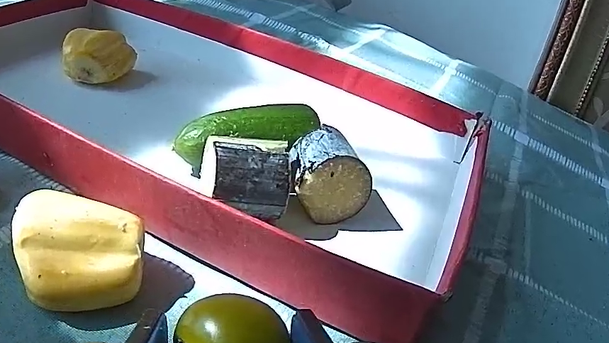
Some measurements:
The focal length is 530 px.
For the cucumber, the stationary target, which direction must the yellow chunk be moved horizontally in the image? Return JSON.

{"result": "right"}

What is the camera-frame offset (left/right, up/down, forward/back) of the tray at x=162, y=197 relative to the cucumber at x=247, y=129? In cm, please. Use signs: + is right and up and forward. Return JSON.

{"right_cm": -3.4, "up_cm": -3.1, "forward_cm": -4.8}

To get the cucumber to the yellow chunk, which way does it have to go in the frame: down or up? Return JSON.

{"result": "down"}

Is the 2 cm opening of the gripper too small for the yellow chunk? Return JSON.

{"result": true}

